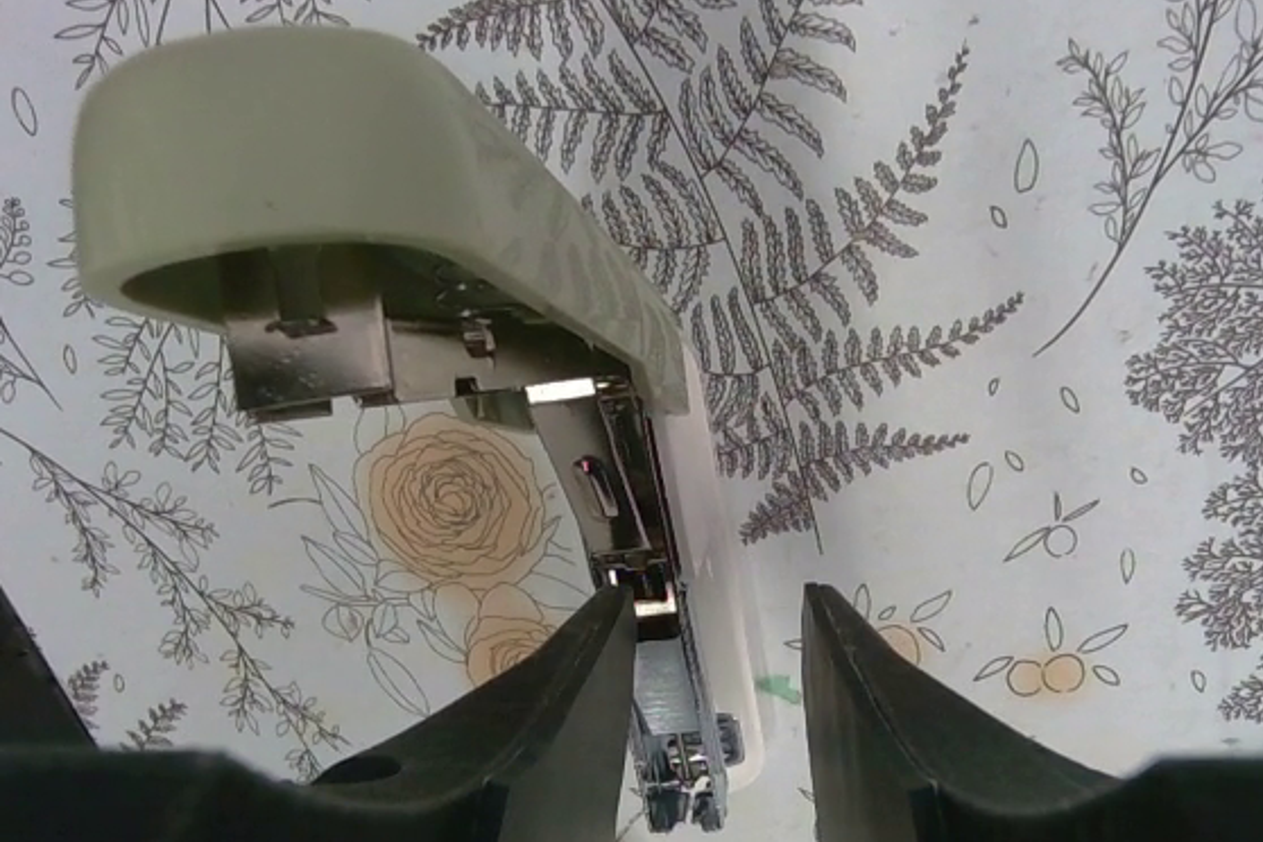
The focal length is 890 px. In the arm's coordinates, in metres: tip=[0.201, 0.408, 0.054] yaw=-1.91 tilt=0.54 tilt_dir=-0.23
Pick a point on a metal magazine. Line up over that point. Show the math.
Metal magazine: at (659, 686)
Spot straight below the gripper: (730, 531)
Offset right in the picture ≈ -0.012 m
Offset up in the picture ≈ -0.023 m
Picture right, in the arm's axes = (cos(yaw), sin(yaw)) = (cos(-1.91), sin(-1.91)) = (-0.333, -0.943)
Picture up, in the arm's axes = (-sin(yaw), cos(yaw)) = (0.943, -0.333)
Move = offset right × picture right + offset up × picture up = -0.012 × (-0.333, -0.943) + (-0.023) × (0.943, -0.333) = (-0.018, 0.019) m
New position = tip + move = (0.201, 0.408) + (-0.018, 0.019) = (0.183, 0.427) m
Length of the move = √((-0.018)² + 0.019²) = 0.026 m
Lined up to begin with (within 0.02 m)? 0.026 ≥ 0.02, so no
